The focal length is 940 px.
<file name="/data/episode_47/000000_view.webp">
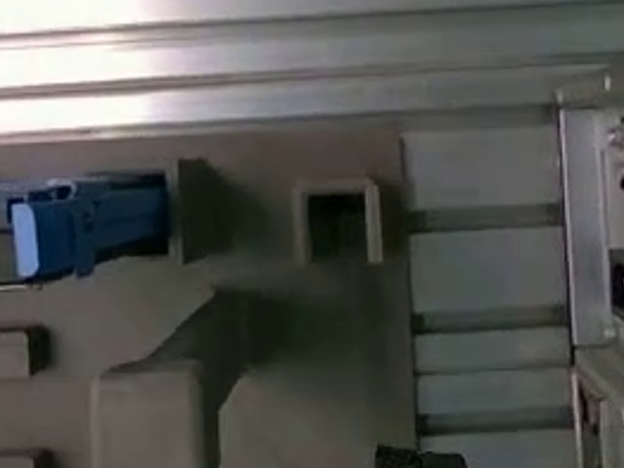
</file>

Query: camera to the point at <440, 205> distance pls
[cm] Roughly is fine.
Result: 37 centimeters or so.
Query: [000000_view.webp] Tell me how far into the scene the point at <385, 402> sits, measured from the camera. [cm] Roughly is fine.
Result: 37 centimeters from the camera.
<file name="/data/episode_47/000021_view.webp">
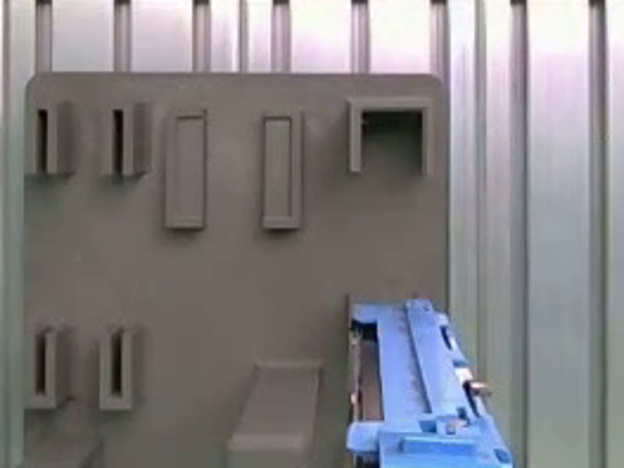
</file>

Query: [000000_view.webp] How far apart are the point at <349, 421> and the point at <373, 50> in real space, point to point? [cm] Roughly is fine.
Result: 14 centimeters or so.
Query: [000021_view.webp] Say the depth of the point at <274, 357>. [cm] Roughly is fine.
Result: It's 47 centimeters away.
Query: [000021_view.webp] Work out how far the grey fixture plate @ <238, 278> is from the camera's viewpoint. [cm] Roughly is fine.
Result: It's about 47 centimeters away.
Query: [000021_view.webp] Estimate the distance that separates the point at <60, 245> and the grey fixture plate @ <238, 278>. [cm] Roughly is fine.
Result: My estimate is 9 centimeters.
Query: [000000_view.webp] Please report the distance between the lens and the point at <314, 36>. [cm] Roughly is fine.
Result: I'd say 37 centimeters.
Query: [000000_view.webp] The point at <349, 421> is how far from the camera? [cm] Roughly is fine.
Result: It's roughly 37 centimeters from the lens.
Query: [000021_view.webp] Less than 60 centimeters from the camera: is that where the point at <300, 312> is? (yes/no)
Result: Yes
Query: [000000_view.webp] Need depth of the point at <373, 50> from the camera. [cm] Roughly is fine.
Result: 37 centimeters from the camera.
